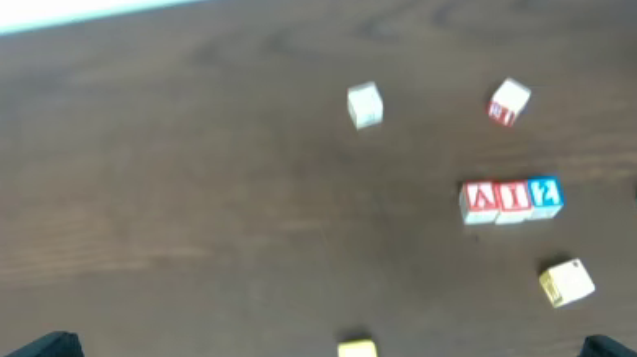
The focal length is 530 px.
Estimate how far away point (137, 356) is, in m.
0.483
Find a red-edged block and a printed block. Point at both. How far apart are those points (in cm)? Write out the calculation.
Red-edged block: at (479, 206), depth ≈ 49.7 cm
Printed block: at (544, 188), depth ≈ 50.1 cm
Difference in the image plane ≈ 6.5 cm
Depth difference = 50.1 − 49.7 = 0.4 cm
Distance = √(difference in the image plane² + depth difference²) = √(6.5² + 0.4²) = 6.5 cm
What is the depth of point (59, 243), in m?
0.538
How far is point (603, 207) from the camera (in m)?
0.523
